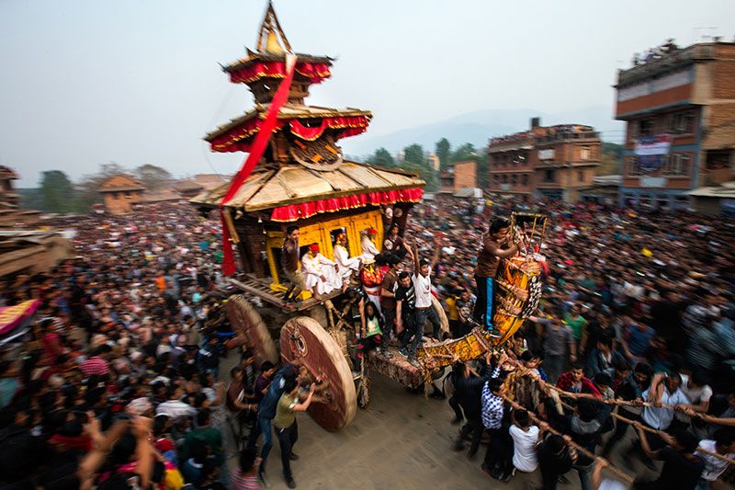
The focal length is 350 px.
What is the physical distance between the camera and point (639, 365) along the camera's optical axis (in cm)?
515

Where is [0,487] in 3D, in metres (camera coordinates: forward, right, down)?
(3.21, -3.32, 2.20)

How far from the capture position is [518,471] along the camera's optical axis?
5219 mm

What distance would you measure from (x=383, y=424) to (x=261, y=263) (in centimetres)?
382

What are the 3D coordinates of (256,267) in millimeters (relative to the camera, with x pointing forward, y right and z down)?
(7383, -2306, 459)

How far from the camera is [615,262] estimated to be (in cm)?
1179

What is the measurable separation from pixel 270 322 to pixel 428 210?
24.2 meters

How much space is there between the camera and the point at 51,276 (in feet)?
39.8

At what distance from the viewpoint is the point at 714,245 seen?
40.2 ft

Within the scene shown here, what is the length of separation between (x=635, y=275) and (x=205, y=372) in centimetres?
1111

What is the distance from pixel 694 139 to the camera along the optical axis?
63.5ft

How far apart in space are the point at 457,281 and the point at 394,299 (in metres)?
4.92

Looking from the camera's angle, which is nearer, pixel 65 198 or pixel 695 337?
pixel 695 337

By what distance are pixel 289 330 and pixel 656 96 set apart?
25883 millimetres

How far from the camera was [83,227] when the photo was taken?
1194 inches

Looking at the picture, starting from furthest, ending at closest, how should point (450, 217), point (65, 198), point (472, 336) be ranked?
point (65, 198)
point (450, 217)
point (472, 336)

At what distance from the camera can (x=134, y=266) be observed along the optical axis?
1750 centimetres

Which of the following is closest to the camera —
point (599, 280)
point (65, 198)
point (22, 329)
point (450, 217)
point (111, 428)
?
point (111, 428)

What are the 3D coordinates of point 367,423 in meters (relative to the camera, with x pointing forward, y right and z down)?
(6.32, -0.01, 3.18)

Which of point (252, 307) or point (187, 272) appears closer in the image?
point (252, 307)

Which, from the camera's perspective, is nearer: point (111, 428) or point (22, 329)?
point (111, 428)

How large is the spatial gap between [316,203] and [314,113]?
193 cm

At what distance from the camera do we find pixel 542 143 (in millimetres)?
32969
